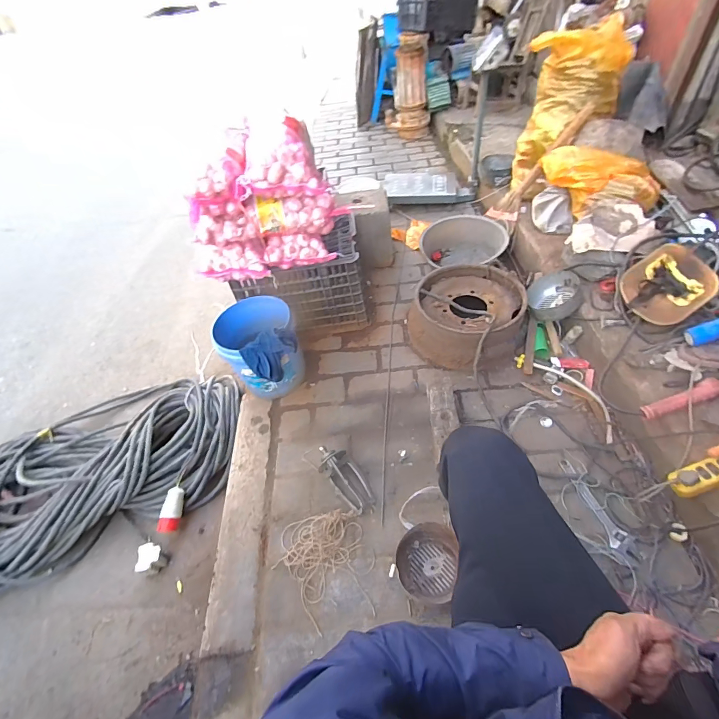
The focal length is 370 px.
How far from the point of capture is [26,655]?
1.130 m

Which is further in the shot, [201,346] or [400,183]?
[400,183]

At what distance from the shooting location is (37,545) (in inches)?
49.69

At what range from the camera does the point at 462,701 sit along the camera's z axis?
35.5cm

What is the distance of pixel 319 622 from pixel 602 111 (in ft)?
7.070

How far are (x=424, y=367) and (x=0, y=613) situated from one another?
1618 mm

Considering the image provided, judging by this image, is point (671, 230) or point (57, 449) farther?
point (57, 449)

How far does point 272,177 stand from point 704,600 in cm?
154.8

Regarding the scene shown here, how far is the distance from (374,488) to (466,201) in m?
1.810

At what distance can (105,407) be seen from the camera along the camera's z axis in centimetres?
171.2

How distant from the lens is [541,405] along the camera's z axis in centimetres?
115.6

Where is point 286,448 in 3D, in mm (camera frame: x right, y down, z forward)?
(-237, 296, 1216)

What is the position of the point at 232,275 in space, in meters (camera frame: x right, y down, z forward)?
(-0.426, -0.282, 1.297)

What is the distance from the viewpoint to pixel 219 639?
0.884 m

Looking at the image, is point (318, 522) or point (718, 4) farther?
point (718, 4)

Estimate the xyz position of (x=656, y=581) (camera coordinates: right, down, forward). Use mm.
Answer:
(700, 524, 809)

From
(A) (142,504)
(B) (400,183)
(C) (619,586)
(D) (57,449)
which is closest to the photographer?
(C) (619,586)

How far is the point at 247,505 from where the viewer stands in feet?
3.607

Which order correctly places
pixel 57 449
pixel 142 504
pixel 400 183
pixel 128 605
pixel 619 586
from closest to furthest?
pixel 619 586 → pixel 128 605 → pixel 142 504 → pixel 57 449 → pixel 400 183

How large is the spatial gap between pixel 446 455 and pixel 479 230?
1.465 m

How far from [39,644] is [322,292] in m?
1.428

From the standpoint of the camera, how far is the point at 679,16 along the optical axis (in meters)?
1.457

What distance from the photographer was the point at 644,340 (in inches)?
42.74
